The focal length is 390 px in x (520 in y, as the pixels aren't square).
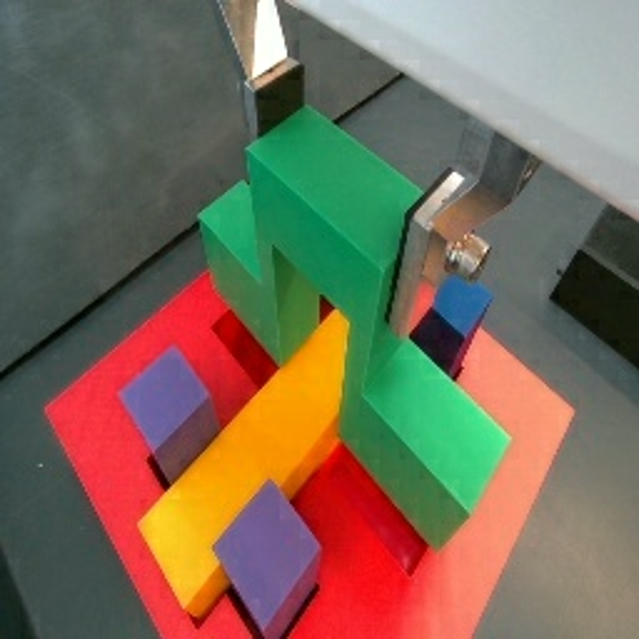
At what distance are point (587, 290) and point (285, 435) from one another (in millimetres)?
280

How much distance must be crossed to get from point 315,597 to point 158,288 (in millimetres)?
242

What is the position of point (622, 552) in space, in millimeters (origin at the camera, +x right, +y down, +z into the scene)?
(203, 113, 253)

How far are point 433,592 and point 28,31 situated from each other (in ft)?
1.304

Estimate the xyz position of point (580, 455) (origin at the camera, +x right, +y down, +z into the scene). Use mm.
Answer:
(196, 73, 283)

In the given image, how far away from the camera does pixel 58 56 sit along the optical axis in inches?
12.08

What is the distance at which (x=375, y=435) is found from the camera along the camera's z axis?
16.8cm

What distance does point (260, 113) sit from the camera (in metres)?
0.142

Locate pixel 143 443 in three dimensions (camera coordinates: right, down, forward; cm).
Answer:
(-9.6, 5.2, 22.2)

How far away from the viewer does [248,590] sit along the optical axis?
14.3cm

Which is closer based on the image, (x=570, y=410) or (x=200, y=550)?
(x=200, y=550)

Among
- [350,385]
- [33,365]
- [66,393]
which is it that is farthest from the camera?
[33,365]

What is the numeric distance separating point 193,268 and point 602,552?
0.350 metres

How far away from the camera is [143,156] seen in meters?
0.345

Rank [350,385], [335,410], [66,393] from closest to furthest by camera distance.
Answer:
[350,385], [335,410], [66,393]

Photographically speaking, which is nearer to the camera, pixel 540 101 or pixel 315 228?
pixel 540 101

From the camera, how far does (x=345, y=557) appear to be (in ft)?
0.650

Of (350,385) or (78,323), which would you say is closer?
(350,385)

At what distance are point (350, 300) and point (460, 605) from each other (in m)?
0.136

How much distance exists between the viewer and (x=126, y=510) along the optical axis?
205mm

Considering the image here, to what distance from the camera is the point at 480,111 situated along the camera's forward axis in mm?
67

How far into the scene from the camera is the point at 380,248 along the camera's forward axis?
12.0 centimetres

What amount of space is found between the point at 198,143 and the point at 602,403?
0.386 metres
